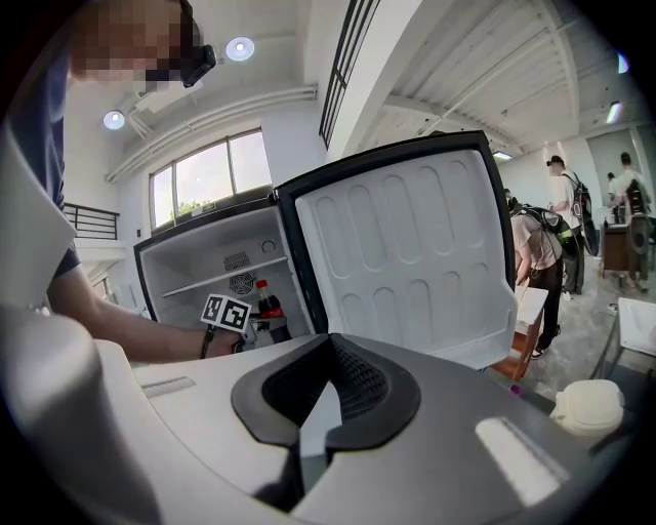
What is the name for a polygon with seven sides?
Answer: A polygon with seven sides is called a heptagon.
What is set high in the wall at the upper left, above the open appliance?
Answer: A window
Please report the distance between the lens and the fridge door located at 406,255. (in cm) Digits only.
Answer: 24.1
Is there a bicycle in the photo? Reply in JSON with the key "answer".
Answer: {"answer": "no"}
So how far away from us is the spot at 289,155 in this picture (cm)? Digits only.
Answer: 291.0
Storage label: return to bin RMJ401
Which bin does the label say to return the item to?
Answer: The label says to return it to bin RMJ401.
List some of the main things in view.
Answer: Open mini fridge, bottle, black-and-white marker, window, people, ceiling lights
